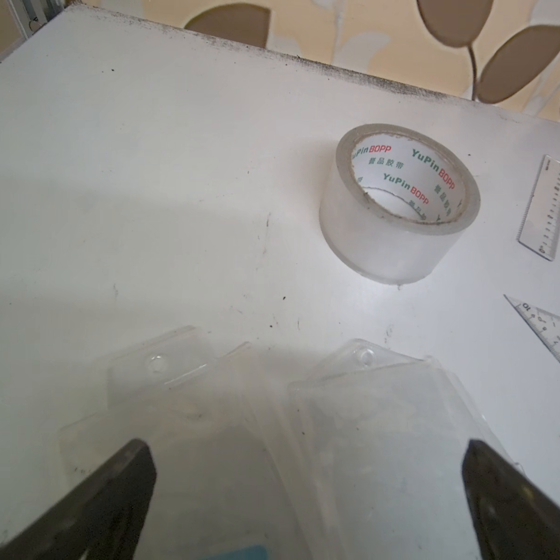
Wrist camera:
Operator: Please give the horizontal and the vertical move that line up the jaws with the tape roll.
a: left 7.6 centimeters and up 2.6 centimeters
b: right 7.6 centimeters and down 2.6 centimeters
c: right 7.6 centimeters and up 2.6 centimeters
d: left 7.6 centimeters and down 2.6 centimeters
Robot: c: right 7.6 centimeters and up 2.6 centimeters
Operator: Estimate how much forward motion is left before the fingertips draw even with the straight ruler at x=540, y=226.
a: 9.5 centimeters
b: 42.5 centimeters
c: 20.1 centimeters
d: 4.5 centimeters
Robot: c: 20.1 centimeters
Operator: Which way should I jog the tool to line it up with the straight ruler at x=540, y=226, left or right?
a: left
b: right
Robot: b: right
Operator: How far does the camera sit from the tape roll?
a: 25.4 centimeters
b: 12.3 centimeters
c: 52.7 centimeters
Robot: a: 25.4 centimeters
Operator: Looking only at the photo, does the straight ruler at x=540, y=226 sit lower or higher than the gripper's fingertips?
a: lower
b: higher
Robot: b: higher
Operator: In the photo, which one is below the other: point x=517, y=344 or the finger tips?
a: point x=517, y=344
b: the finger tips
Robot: b: the finger tips
